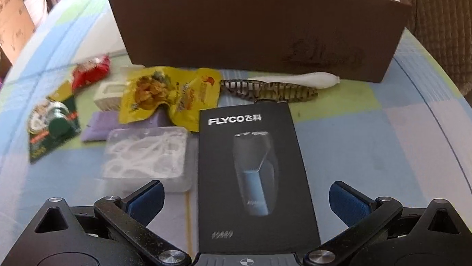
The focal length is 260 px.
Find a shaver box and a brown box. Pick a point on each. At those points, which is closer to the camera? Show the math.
Shaver box: at (255, 207), depth ≈ 16.7 cm
Brown box: at (288, 4), depth ≈ 23.7 cm
Depths: 16.7 < 23.7
Closer: shaver box
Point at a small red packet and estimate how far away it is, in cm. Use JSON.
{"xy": [94, 69], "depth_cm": 31.1}
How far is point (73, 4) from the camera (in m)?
0.51
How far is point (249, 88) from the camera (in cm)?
28.7
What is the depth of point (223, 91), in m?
0.30
